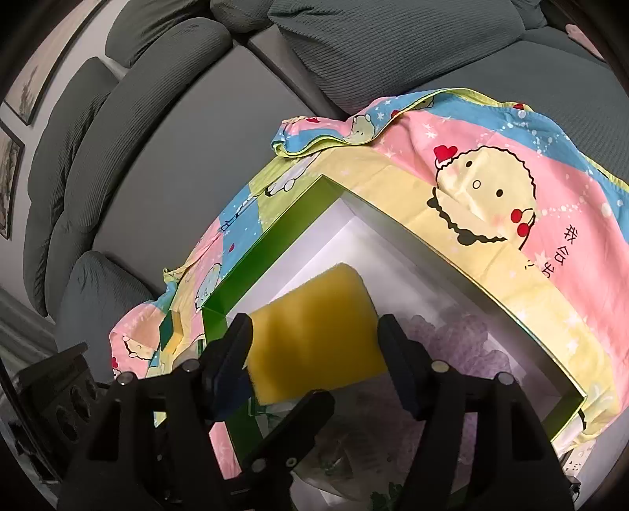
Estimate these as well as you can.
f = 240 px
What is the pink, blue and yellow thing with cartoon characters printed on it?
It is a piece of printed cloth, spread out under the box.
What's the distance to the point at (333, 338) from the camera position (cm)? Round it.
12
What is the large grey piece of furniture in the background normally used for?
Sitting or lounging on
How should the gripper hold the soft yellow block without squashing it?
Close the jaws gently on its opposite sides and stop once it is held securely.
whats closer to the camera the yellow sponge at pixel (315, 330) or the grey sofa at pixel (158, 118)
yellow sponge
